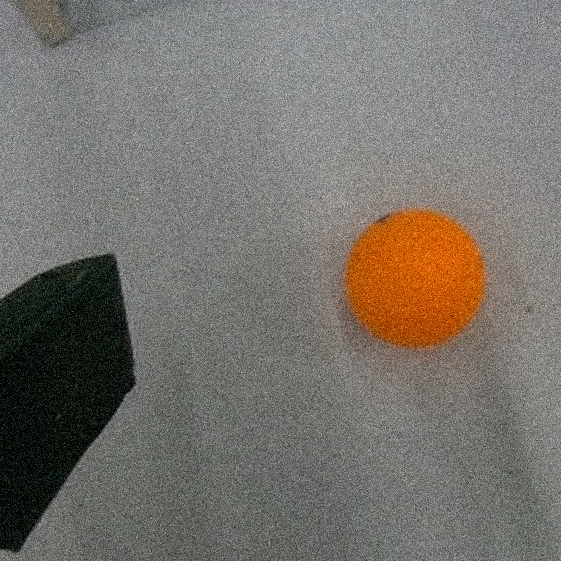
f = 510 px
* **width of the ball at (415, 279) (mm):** 39
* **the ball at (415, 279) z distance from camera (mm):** 135
